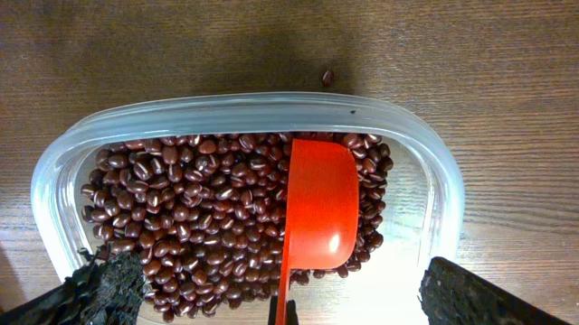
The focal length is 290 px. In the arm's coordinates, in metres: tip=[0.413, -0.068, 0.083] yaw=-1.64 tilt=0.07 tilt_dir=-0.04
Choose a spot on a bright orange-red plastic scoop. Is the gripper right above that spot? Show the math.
Bright orange-red plastic scoop: pixel (322, 183)
Going straight down, the gripper lands at: (286, 236)
Offset right in the image ≈ 0.013 m
Offset up in the image ≈ 0.019 m
Image right, in the arm's axes = (cos(yaw), sin(yaw)) = (cos(-1.64), sin(-1.64)) = (-0.069, -0.998)
Image up, in the arm's axes = (-sin(yaw), cos(yaw)) = (0.998, -0.069)
Move = offset right · image right + offset up · image up = 0.013 · (-0.069, -0.998) + 0.019 · (0.998, -0.069) = (0.018, -0.014) m
Goal = tip + move = (0.413, -0.068) + (0.018, -0.014) = (0.431, -0.082) m
Distance to move = √(0.018² + (-0.014)²) = 0.023 m
Lined up (within 0.02 m)? 0.023 ≥ 0.02, so no
